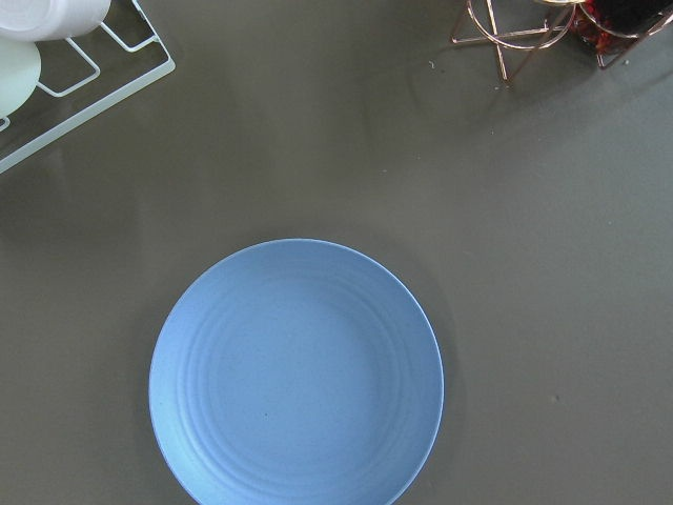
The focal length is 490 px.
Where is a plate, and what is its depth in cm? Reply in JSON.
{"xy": [298, 379], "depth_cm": 39.8}
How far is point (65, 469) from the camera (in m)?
0.39
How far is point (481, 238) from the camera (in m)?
0.42
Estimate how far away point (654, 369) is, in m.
0.41
